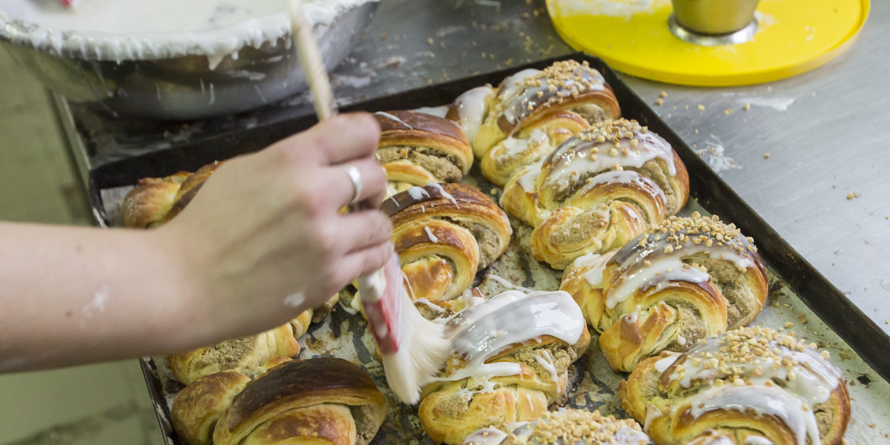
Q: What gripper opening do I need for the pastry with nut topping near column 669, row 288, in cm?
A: My estimate is 8.3 centimetres.
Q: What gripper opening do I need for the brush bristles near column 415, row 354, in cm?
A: My estimate is 3.8 centimetres.
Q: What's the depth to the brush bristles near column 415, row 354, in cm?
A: It's 61.3 centimetres away.
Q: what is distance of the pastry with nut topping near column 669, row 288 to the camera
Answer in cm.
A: 65.1 centimetres from the camera.
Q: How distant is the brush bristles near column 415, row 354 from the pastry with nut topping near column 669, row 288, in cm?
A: They're about 17.3 centimetres apart.
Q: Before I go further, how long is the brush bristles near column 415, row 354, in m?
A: About 0.053 metres.
